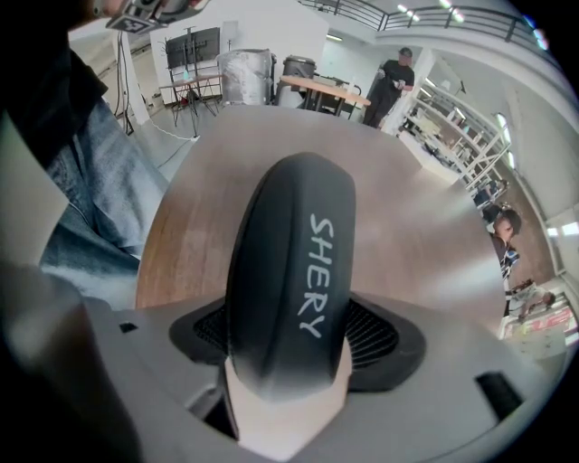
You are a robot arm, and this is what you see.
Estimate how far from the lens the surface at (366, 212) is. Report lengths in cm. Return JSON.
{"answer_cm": 17.9}
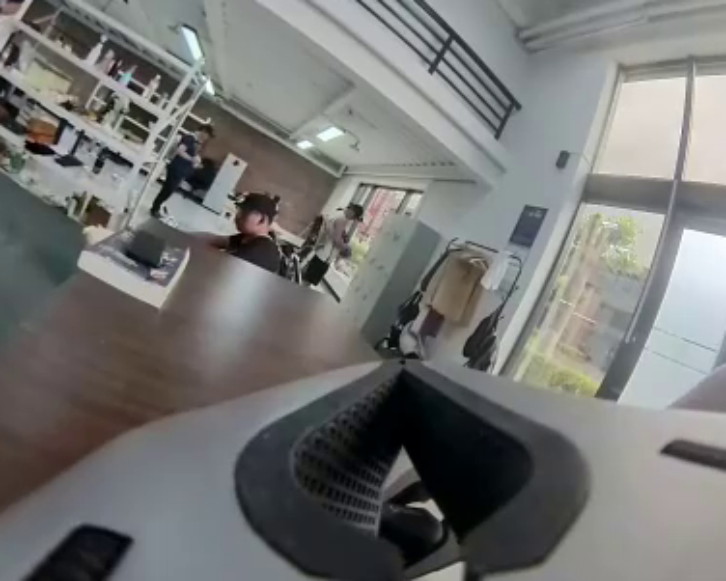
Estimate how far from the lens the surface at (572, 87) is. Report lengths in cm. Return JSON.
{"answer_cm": 238.5}
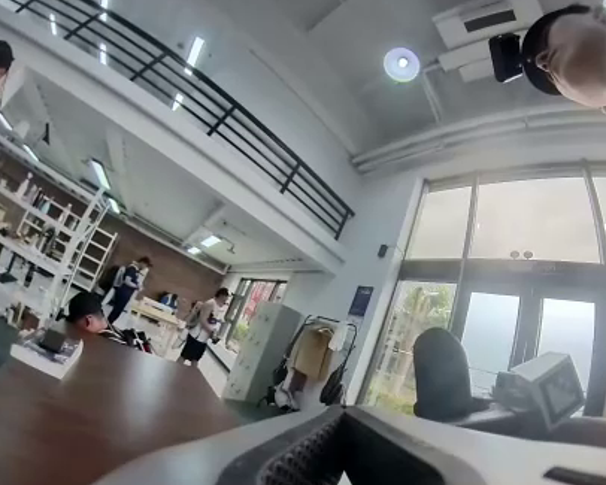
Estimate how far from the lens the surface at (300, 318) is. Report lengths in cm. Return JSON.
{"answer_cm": 367.3}
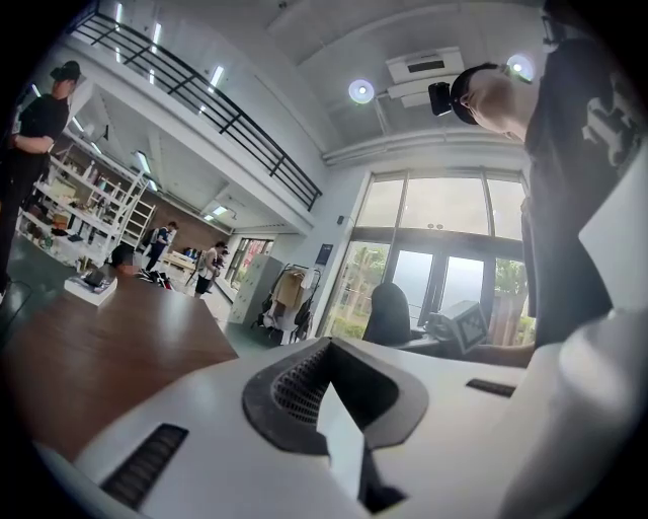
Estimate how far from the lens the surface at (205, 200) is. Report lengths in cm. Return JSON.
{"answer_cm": 400.1}
